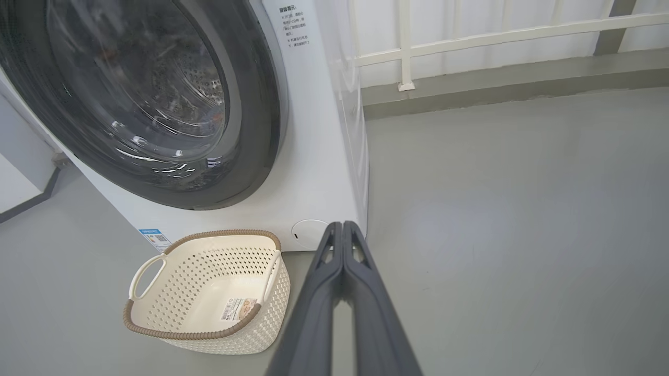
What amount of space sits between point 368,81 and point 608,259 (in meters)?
1.000

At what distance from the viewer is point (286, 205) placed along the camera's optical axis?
51.6cm

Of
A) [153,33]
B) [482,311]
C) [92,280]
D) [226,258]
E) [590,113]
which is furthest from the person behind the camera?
[590,113]

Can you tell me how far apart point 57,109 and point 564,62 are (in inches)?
64.70

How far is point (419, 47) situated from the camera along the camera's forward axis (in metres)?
1.031

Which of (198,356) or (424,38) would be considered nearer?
(198,356)

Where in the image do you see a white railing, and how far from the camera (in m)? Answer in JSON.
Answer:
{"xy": [471, 40], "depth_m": 1.006}

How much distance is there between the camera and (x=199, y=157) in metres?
0.445

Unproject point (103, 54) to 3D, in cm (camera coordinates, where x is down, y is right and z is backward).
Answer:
(-21.9, -37.2, -40.0)

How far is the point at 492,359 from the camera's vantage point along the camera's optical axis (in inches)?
15.40

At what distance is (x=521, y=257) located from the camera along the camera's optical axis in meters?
0.510

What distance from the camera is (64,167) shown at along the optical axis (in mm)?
1547

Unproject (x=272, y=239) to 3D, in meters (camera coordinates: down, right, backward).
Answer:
(0.099, -0.118, -0.501)

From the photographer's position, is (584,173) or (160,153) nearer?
(160,153)

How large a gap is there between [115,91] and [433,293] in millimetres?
693

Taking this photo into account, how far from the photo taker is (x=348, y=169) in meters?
0.441

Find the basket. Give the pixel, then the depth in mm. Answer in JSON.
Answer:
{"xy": [209, 235], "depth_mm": 565}

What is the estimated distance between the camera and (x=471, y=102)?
1050 mm

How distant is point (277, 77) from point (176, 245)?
0.445 metres
